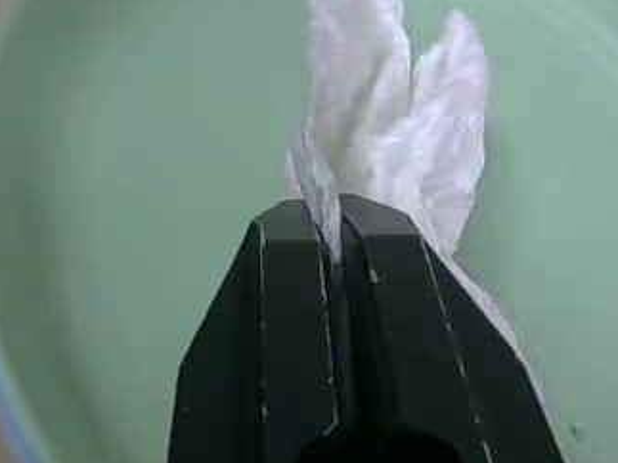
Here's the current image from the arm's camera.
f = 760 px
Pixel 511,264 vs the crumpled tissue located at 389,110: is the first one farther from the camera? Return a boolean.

True

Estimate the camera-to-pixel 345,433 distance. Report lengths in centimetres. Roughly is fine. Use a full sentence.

Pixel 345,433 is at a depth of 7 cm.

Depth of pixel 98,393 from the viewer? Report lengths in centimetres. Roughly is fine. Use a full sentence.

The depth of pixel 98,393 is 13 cm.

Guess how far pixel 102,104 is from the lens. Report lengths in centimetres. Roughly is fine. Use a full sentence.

Pixel 102,104 has a depth from the camera of 16 cm.

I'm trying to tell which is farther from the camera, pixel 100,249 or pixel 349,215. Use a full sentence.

Between pixel 100,249 and pixel 349,215, the greater distance from the camera belongs to pixel 100,249.

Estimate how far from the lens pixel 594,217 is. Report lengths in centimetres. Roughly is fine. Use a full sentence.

Relative to the camera, pixel 594,217 sits at a depth of 20 cm.

